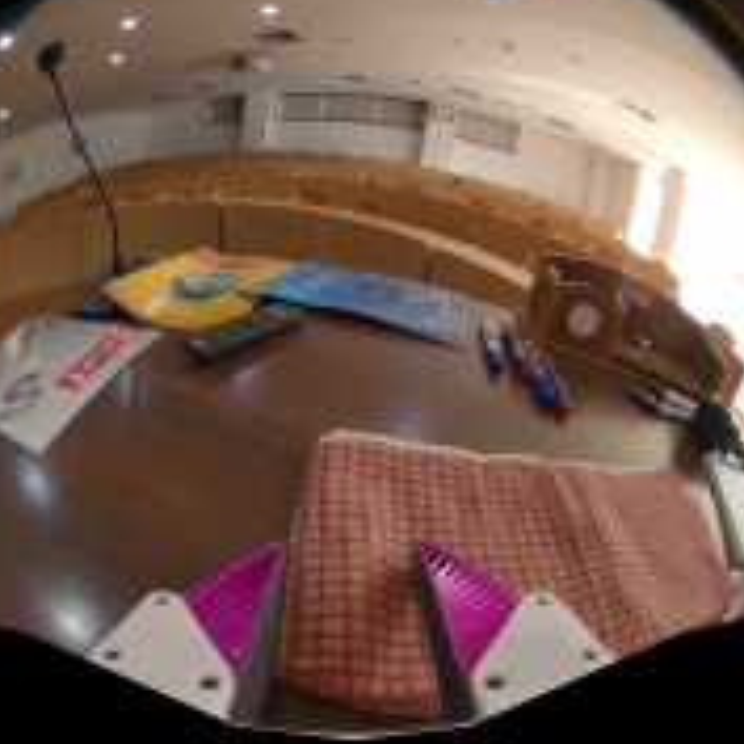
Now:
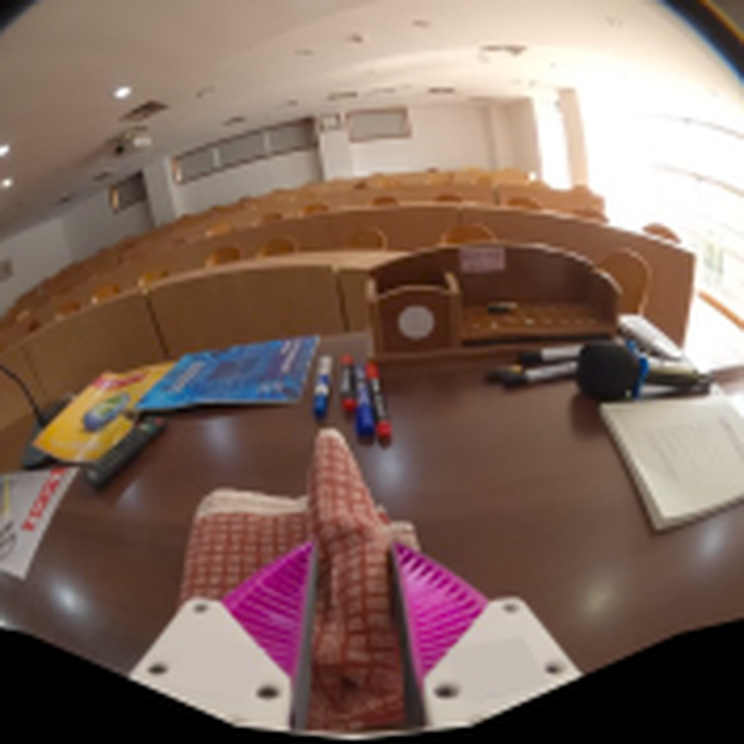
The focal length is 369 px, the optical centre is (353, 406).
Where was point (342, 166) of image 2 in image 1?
[440, 157]
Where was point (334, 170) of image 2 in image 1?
[431, 158]
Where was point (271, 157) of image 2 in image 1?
[374, 125]
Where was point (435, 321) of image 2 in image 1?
[598, 327]
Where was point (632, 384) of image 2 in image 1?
[724, 448]
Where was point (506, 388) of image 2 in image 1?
[642, 411]
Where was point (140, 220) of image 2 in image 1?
[227, 141]
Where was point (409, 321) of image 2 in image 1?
[578, 317]
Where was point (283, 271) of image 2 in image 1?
[375, 230]
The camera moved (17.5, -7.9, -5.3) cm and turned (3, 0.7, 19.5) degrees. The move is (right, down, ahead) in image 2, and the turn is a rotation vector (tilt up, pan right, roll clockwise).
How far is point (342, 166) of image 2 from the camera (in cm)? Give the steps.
Match in image 1: (440, 157)
Lens distortion: too large to triangulate
Estimated depth ~ 577.3 cm
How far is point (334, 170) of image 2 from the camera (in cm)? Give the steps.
Match in image 1: (431, 158)
Lens distortion: too large to triangulate
Estimated depth ~ 581.7 cm
